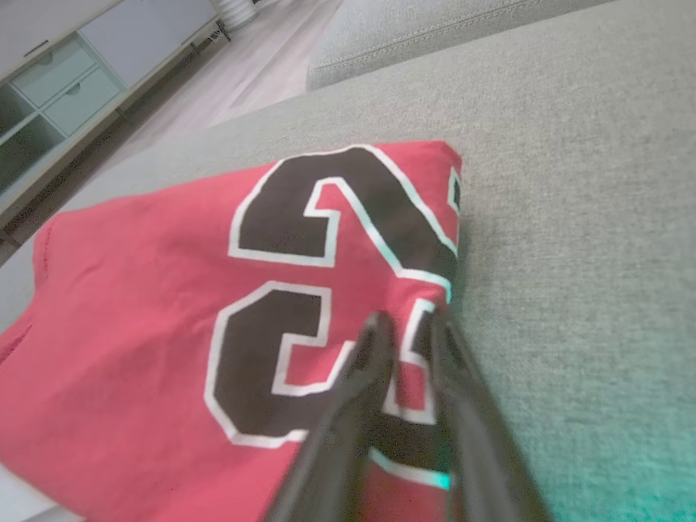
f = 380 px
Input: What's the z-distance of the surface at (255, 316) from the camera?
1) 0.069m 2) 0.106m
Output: 2
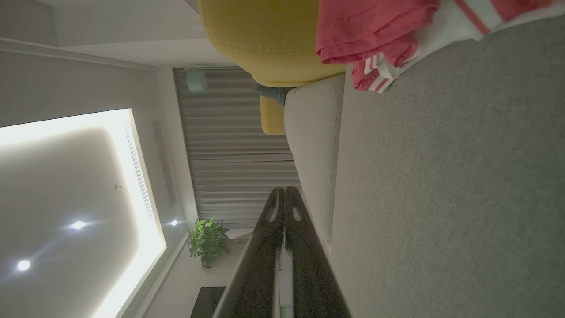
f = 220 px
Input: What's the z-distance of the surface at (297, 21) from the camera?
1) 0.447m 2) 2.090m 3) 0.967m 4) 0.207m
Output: 1
